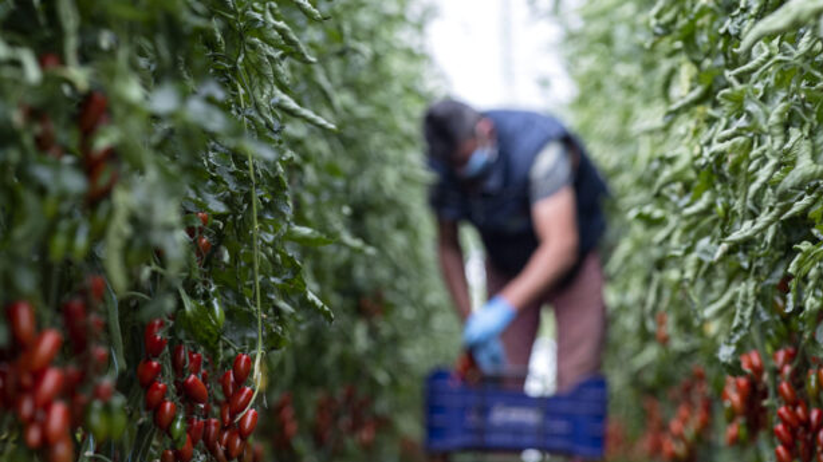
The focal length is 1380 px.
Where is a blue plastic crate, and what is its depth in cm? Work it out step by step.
Position in the image: (515, 418)
Endpoints: (426, 413), (605, 422)
Span in pixels = sqrt((605 - 426)**2 + (422 - 413)**2) = 179 px
Actual span ~ 49.3 cm
Distance from the camera = focal length * actual span / span in pixels = 1380 * 49.3 / 179 = 380.1 cm
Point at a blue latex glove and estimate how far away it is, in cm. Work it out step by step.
Position in the image: (488, 334)
Endpoints: (483, 371), (496, 296)
Span in pixels = sqrt((496 - 483)**2 + (371 - 296)**2) = 76 px
Actual span ~ 21.7 cm
Distance from the camera = focal length * actual span / span in pixels = 1380 * 21.7 / 76 = 394.0 cm
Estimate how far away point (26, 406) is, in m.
2.156
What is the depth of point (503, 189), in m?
4.073
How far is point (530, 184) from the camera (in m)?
3.997
